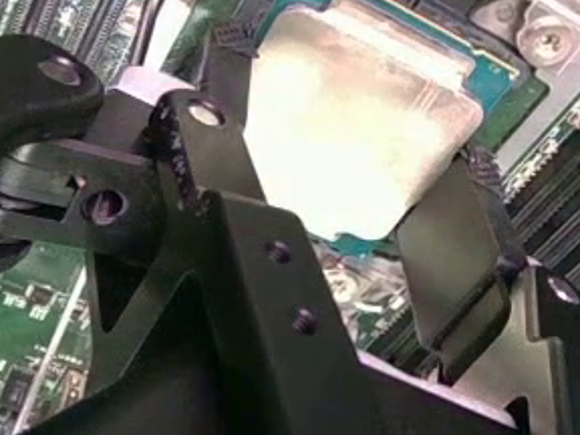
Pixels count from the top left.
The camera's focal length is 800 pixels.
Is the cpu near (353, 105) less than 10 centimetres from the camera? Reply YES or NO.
NO
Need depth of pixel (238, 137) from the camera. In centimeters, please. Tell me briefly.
Pixel (238, 137) lies at roughly 11.1 centimetres from the camera.
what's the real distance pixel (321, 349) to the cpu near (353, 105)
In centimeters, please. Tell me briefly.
A straight line from pixel (321, 349) to the cpu near (353, 105) would be 7.4 centimetres long.
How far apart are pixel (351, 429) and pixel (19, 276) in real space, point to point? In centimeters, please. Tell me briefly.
The distance separating pixel (351, 429) and pixel (19, 276) is roughly 13.7 centimetres.
